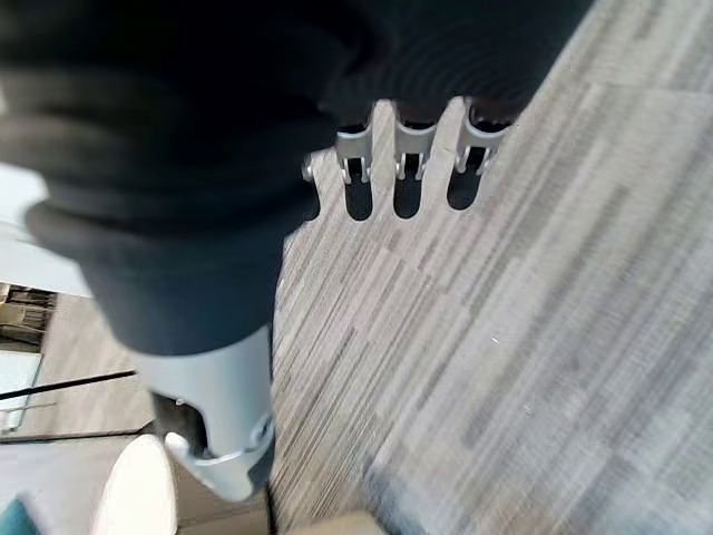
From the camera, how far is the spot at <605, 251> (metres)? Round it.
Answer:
0.52 metres
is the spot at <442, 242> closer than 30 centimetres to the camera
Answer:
No
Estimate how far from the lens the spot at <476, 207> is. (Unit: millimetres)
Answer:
678 millimetres
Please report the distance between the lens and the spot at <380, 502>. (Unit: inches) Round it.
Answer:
27 inches
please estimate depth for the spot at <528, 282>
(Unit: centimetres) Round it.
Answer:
59 centimetres
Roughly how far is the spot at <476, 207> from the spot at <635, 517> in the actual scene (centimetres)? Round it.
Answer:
52 centimetres
